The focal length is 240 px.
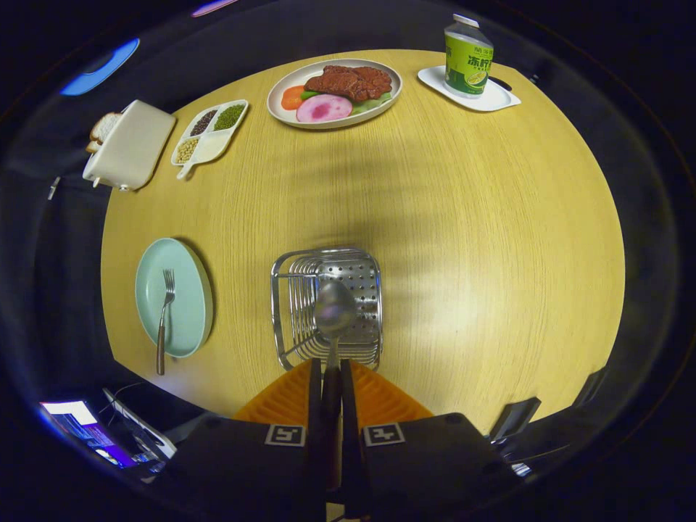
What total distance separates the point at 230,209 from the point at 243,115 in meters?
0.207

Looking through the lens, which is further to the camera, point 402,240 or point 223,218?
point 223,218

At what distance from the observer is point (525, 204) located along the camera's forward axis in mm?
213

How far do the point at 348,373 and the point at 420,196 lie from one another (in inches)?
8.38

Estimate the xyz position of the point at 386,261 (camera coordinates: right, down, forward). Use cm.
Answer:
(4.0, 0.0, 24.7)

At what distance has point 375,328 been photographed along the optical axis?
23.5 cm

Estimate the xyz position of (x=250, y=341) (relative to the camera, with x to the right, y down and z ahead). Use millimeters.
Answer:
(-127, 120, 276)

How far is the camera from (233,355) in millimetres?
281

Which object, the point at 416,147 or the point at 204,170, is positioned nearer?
the point at 416,147

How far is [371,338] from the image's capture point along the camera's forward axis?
0.236 meters

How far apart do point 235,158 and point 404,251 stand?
295 millimetres

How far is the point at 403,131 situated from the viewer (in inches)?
10.01

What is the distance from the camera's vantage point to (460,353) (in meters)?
0.219

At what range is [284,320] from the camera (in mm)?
265

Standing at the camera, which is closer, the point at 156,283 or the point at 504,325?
the point at 504,325

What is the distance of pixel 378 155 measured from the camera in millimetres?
259

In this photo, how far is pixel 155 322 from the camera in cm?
30.9

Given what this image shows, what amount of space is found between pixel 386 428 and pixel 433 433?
1.7 centimetres

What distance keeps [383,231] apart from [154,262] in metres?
0.381

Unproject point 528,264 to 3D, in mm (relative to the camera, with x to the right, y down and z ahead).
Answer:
(203, 2, 210)

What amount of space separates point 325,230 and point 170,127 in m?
0.525
